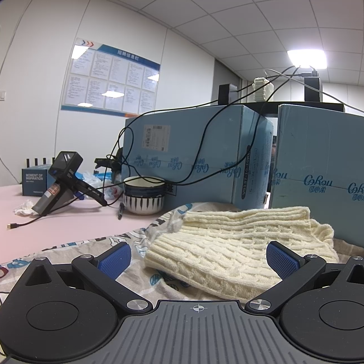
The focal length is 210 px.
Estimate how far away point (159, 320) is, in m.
0.05
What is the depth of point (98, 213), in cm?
47.9
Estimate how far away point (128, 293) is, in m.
0.07
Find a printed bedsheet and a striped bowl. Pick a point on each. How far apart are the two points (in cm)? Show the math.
Printed bedsheet: pixel (58, 252), depth: about 22.9 cm
Striped bowl: pixel (143, 199), depth: about 48.6 cm
Gap across the image: about 8.8 cm
Depth gap = 48.6 - 22.9 = 25.7 cm
Distance = sqrt(gap across the image^2 + depth gap^2) = sqrt(8.8^2 + 25.7^2) = 27.2 cm
